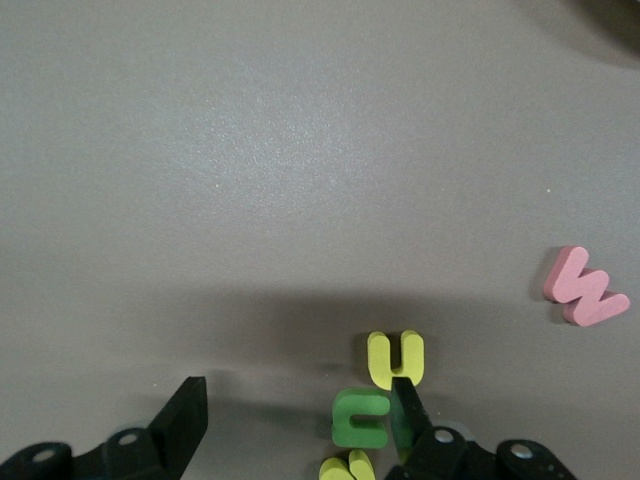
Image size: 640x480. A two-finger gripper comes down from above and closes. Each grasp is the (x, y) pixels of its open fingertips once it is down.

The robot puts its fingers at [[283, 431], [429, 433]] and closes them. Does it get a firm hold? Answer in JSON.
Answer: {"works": true}

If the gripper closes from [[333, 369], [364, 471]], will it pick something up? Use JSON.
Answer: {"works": false, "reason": "blocked"}

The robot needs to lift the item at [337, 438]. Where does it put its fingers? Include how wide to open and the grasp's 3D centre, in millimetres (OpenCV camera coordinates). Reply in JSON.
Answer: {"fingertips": [[306, 417], [407, 415]], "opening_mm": 44, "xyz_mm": [15, 75, 169]}

